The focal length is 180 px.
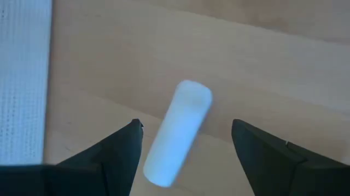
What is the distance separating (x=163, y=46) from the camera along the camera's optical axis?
5.89 inches

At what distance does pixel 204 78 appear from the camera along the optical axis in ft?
0.46

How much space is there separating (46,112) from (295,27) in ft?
0.77

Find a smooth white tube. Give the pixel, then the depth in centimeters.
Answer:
(178, 133), 12.8 centimeters

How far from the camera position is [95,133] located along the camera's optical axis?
0.17m

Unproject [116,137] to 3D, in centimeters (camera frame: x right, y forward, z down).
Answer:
(-2.6, 7.7, 1.8)

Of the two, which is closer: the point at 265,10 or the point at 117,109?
the point at 265,10

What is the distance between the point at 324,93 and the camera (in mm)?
122

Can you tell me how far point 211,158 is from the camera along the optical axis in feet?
0.46

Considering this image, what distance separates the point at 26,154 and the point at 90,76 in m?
0.10

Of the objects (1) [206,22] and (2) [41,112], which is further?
(2) [41,112]

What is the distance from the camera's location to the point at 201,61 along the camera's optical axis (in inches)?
5.59

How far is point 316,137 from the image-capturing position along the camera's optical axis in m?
0.12

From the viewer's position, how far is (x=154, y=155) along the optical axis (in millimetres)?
131

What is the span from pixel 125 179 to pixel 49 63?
0.534 ft

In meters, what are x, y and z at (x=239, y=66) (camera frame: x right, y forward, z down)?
(0.050, 0.135, -0.023)

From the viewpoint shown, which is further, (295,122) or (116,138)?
(295,122)

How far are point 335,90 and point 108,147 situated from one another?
0.488 ft
